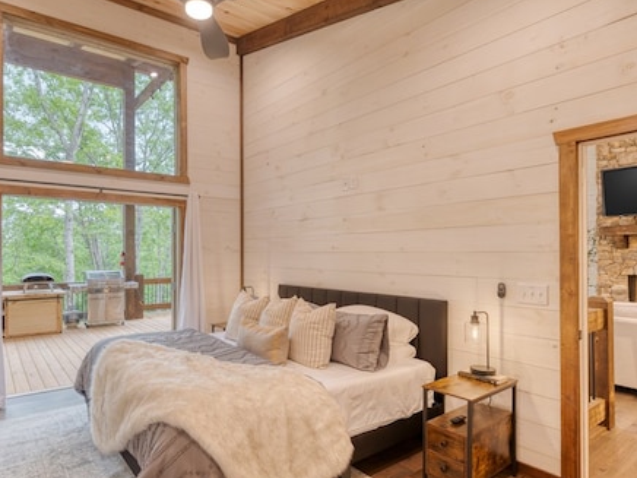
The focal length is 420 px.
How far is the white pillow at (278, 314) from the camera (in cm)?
341.4
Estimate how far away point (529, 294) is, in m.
2.611
